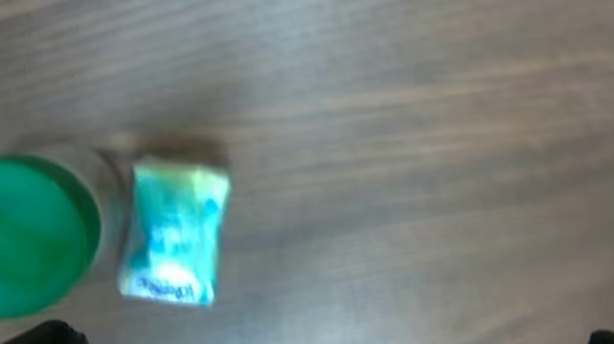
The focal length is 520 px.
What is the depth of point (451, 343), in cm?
34.5
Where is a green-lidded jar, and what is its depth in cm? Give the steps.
Pixel: (16, 222)
Endpoints: (3, 155), (31, 313)
Span in the image = sqrt((31 - 3)**2 + (313 - 155)**2) = 160 px
True span ~ 6.5 cm
Depth = focal length * true span / span in the image = 520 * 6.5 / 160 = 21.1 cm
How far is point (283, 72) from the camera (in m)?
0.298
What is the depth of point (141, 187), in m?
0.262
